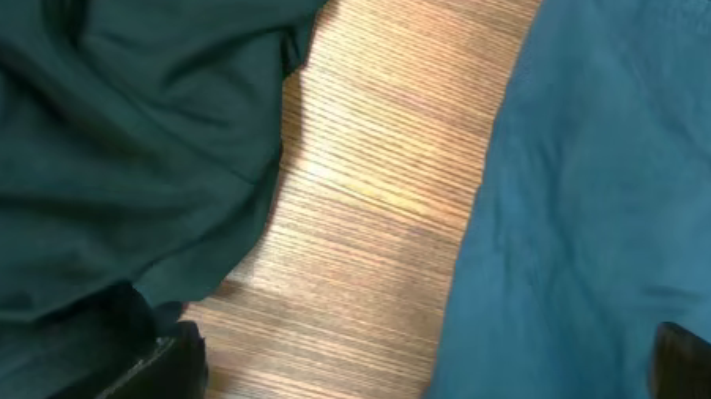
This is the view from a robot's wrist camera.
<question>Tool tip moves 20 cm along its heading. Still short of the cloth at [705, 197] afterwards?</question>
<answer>No.</answer>
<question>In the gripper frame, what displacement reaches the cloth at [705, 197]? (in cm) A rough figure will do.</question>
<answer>14 cm right; 5 cm down; 15 cm forward.</answer>
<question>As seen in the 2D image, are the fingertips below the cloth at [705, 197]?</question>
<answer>Yes.</answer>
